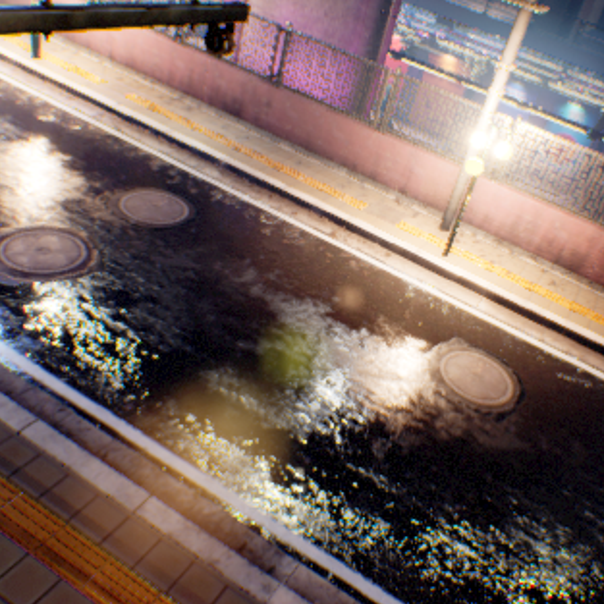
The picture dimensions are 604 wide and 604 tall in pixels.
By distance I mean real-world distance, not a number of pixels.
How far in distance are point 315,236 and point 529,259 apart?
13.4 feet

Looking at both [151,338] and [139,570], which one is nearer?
[139,570]

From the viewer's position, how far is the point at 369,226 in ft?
35.8

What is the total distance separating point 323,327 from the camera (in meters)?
8.62

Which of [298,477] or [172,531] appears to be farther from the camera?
[298,477]

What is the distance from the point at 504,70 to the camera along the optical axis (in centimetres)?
957

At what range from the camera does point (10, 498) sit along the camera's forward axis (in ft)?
18.3

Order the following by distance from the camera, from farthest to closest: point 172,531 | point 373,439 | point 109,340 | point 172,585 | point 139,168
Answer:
point 139,168 → point 109,340 → point 373,439 → point 172,531 → point 172,585

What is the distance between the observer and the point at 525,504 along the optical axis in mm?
6741

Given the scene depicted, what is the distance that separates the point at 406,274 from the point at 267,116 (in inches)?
207

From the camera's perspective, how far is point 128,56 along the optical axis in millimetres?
14585

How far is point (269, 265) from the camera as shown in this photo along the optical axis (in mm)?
9616

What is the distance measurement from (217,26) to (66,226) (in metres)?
6.64

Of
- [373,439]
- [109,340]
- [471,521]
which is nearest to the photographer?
[471,521]

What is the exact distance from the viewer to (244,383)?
7.47m

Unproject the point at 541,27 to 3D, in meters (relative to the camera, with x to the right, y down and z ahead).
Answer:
(15.58, -17.80, 37.36)

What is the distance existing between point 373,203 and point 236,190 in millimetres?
2578

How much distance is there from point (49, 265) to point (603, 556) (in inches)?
296

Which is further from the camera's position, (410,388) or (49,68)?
(49,68)

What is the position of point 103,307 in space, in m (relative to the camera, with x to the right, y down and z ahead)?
(-2.40, 0.04, 8.08)

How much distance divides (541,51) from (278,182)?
81.8 feet

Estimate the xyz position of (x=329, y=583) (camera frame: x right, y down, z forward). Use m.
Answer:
(0.28, 2.47, 5.64)

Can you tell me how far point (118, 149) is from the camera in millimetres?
11738
